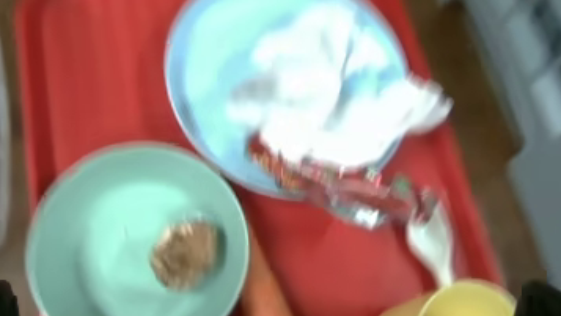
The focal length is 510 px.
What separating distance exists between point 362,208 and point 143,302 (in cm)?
14.7

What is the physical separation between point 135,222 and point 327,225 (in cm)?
13.1

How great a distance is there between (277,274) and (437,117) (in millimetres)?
166

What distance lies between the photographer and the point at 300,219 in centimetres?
36.1

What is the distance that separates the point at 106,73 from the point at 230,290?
0.178 metres

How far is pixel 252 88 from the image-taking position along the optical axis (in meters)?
0.331

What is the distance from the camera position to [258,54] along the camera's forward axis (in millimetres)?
362

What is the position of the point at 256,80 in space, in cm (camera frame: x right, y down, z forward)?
(-1.6, -5.1, 33.2)

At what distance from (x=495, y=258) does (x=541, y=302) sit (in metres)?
0.327

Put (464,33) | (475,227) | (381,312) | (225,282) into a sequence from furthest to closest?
1. (464,33)
2. (475,227)
3. (381,312)
4. (225,282)

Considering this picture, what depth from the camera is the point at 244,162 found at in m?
0.352

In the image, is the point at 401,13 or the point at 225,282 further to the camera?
the point at 401,13

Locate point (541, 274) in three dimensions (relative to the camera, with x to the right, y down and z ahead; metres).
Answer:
(0.199, 0.088, 0.395)

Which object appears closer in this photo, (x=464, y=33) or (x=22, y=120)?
(x=22, y=120)

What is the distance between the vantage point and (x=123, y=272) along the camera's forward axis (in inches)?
12.58

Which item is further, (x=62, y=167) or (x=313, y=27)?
(x=313, y=27)

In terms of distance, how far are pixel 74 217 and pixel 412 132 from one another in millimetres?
246

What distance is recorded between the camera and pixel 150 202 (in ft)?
1.093

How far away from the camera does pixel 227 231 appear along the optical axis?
1.027 ft

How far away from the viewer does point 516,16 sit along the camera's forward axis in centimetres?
38.7

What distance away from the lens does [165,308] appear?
1.042 ft

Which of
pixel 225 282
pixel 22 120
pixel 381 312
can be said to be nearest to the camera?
pixel 225 282

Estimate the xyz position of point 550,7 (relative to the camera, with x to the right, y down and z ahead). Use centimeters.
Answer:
(19.4, -10.8, 36.1)
